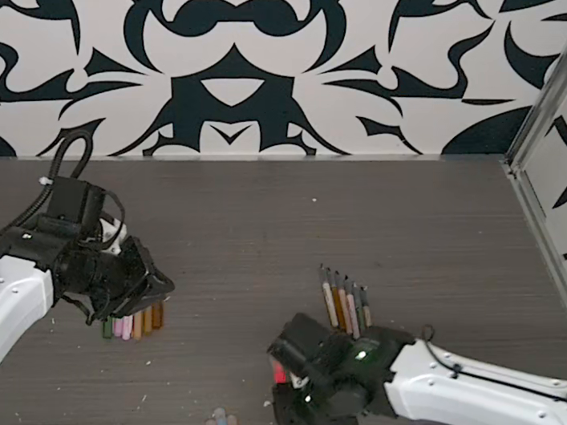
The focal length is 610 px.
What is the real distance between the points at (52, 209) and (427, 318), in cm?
64.3
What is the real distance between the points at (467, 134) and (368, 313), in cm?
48.1
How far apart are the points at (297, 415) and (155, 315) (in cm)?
32.6
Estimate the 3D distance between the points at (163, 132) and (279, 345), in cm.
65.9
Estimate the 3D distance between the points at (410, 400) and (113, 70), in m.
0.784
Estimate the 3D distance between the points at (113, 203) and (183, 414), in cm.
36.7
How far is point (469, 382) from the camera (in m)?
0.531
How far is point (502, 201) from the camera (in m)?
1.201
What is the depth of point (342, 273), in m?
1.056
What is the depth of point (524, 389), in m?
0.504
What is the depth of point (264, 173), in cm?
127.4
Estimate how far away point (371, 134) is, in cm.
123.2
